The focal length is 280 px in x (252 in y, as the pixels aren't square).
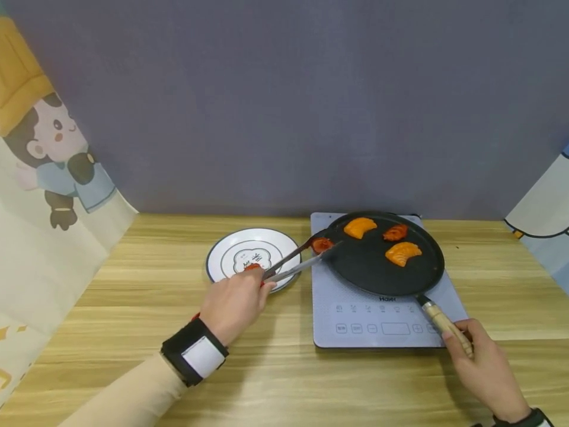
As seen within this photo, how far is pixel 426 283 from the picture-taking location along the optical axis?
0.51 m

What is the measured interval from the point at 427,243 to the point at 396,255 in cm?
9.6

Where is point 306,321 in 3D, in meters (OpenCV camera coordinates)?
(0.041, 0.219, 0.504)

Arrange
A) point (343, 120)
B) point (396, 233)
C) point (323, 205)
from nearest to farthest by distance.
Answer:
point (343, 120), point (396, 233), point (323, 205)

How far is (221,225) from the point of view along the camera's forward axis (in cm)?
73.5

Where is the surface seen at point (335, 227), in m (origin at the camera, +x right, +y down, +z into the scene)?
(0.117, 0.035, 0.623)

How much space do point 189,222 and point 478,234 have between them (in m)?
0.76

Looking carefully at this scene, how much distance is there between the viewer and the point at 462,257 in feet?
2.07

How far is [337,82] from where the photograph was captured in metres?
0.48

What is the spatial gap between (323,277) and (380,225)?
20.8cm

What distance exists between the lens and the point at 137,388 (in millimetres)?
318

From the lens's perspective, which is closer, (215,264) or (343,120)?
(343,120)

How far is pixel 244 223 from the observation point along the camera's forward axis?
2.417 feet

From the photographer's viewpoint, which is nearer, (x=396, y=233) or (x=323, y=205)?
(x=396, y=233)

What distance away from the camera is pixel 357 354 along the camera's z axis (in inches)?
18.10

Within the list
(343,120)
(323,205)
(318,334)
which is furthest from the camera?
(323,205)

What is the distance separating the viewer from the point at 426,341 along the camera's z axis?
43.4 cm

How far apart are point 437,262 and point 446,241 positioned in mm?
164

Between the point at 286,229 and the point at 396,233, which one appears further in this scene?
the point at 286,229

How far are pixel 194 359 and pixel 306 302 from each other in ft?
0.83

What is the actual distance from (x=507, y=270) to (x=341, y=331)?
462mm

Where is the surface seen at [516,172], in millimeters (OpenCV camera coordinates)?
(561, -111, 614)

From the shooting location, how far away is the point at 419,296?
0.47 m
